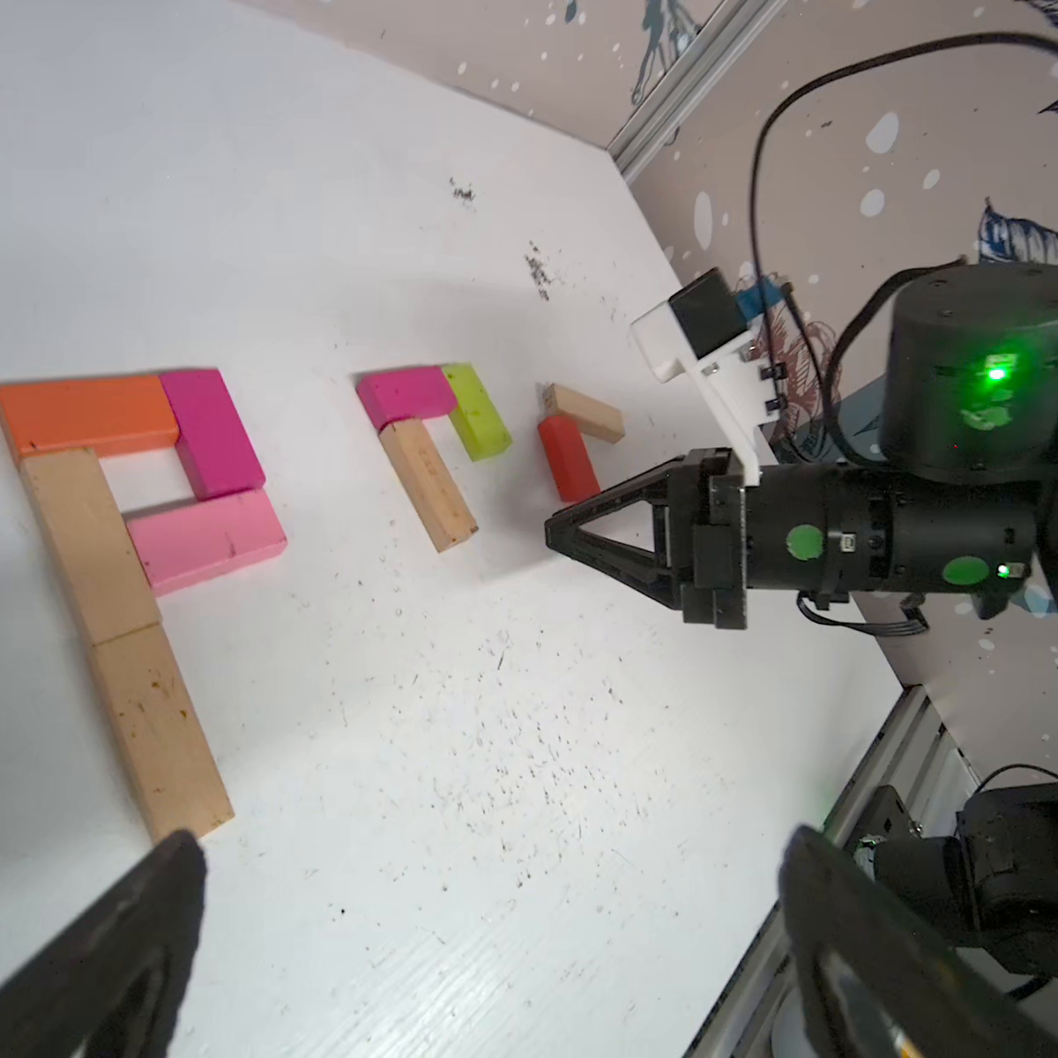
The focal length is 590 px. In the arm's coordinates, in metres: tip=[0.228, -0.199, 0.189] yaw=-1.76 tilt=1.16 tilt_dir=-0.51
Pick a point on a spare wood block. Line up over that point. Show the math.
Spare wood block: at (585, 413)
Spot straight below the gripper: (203, 903)
Error right in the image ~ 0.203 m
Error up in the image ~ 0.315 m
Image right, in the arm's axes = (cos(yaw), sin(yaw)) = (cos(-1.76), sin(-1.76)) = (-0.188, -0.982)
Image up, in the arm's axes = (-sin(yaw), cos(yaw)) = (0.982, -0.188)
Move = error right * image right + error up * image up = 0.203 * (-0.188, -0.982) + 0.315 * (0.982, -0.188) = (0.271, -0.259) m
New position = tip + move = (0.228, -0.199) + (0.271, -0.259) = (0.499, -0.458) m
Length of the move = sqrt(0.271**2 + (-0.259)**2) = 0.375 m
Lined up before the move (within 0.02 m)? 0.375 >= 0.02, so no
